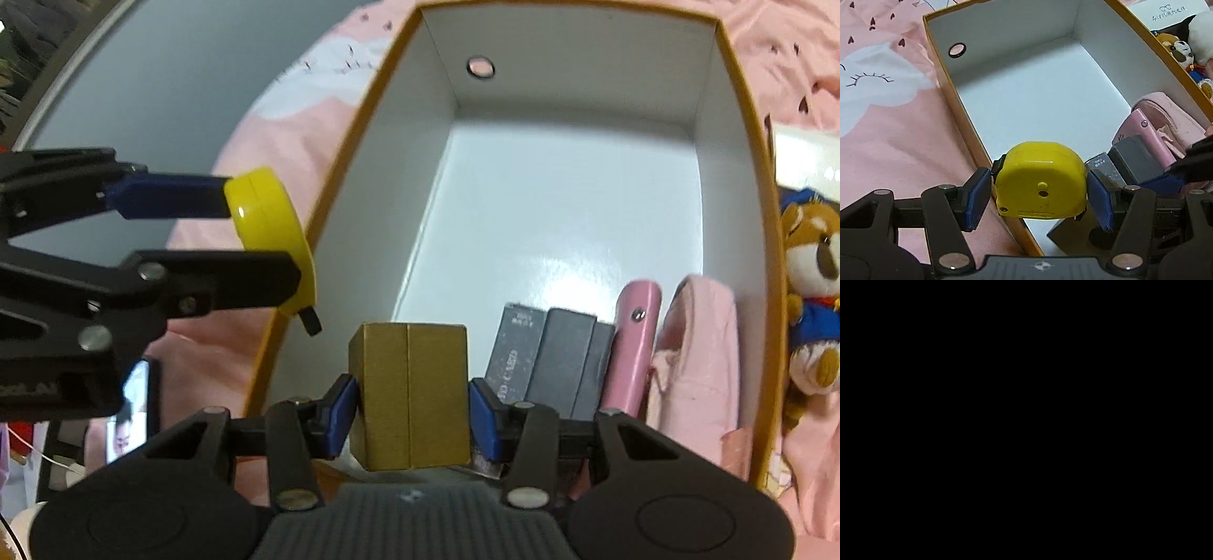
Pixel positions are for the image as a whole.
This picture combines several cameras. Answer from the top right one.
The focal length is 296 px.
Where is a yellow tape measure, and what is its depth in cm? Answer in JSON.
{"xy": [1040, 178], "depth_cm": 13.8}
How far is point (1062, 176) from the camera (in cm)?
13.6
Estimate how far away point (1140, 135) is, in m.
0.287
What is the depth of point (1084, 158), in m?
0.345
